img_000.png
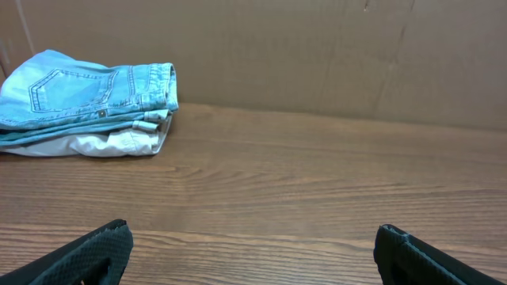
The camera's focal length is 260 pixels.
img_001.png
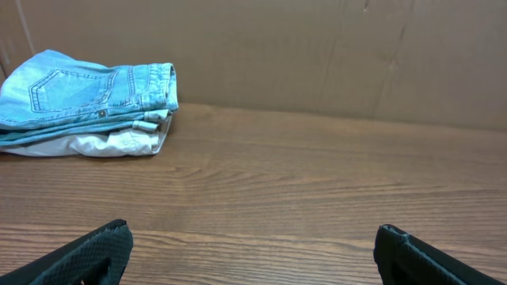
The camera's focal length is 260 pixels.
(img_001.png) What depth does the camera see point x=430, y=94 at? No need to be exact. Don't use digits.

Sixty-three centimetres.

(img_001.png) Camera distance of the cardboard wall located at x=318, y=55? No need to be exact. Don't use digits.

Fifty-seven centimetres.

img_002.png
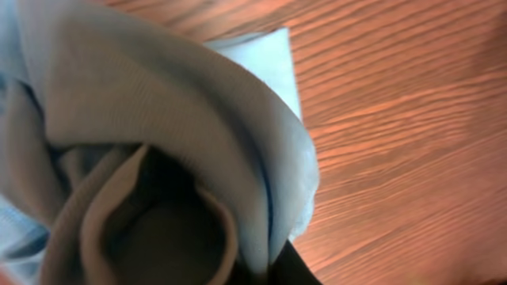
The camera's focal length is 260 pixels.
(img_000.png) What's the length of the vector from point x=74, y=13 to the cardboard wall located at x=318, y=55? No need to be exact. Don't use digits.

Fifty-three centimetres.

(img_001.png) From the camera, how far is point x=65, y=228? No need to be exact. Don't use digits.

Twenty-eight centimetres.

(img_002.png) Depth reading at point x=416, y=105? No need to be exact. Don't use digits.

Twenty-five centimetres.

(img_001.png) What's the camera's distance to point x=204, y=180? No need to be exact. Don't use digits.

Thirty-seven centimetres.

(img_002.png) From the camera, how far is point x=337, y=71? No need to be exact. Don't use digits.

Twenty-two centimetres.

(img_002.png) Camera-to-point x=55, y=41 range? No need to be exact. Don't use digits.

Sixteen centimetres.

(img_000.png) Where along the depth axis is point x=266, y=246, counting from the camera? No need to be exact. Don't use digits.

Twenty-nine centimetres.

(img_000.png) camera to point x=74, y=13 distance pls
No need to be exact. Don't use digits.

Fifty-three centimetres.

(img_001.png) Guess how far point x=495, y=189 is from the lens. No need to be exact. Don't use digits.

Forty-three centimetres.

